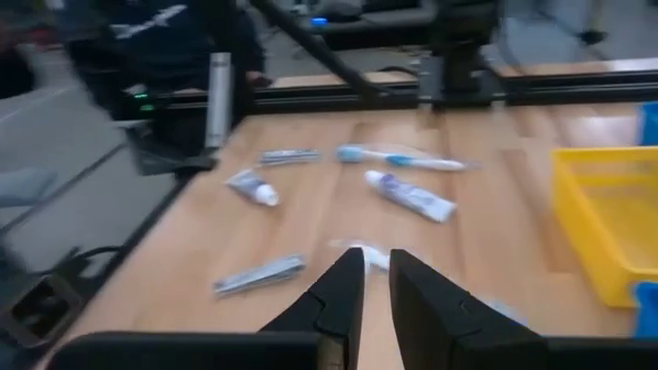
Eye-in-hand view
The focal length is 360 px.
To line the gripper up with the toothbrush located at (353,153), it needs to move 0.5 centimeters left.
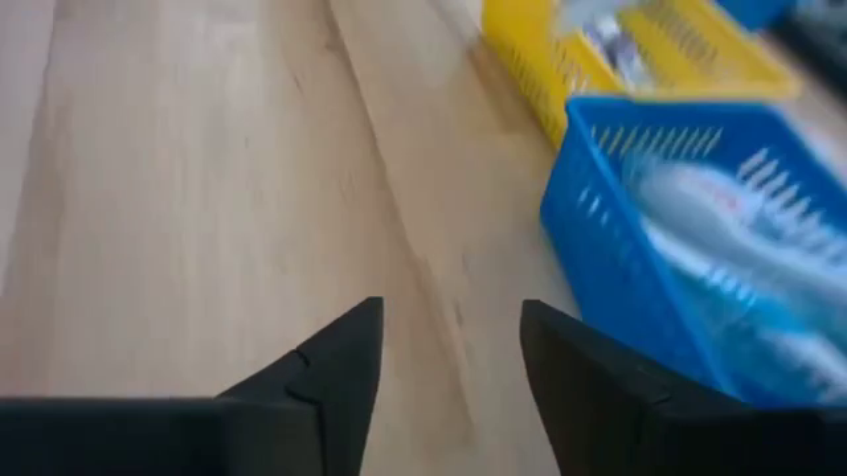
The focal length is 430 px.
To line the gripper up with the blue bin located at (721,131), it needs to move 12.7 centimeters right.
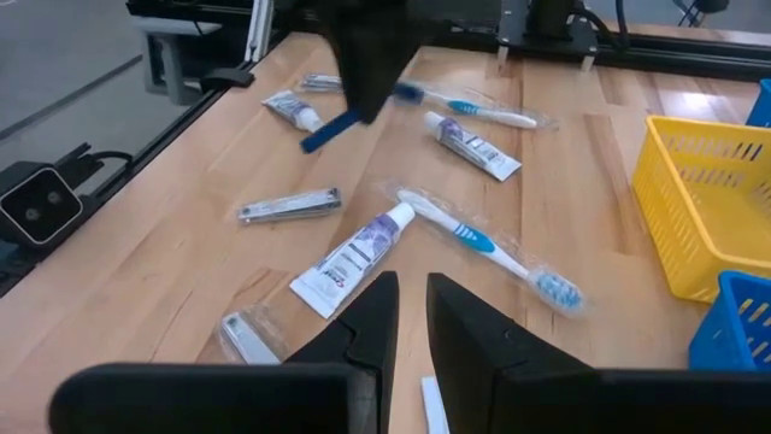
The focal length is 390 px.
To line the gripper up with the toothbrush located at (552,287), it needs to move 9.6 centimeters right.
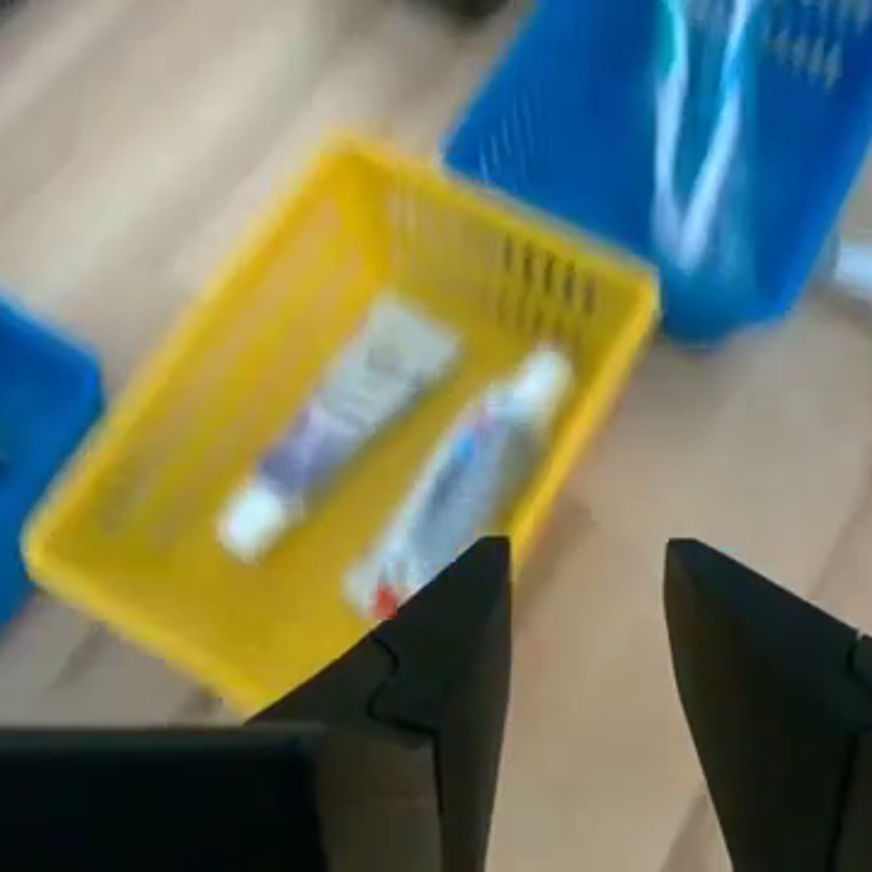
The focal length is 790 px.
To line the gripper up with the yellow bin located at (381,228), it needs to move 5.5 centimeters left.
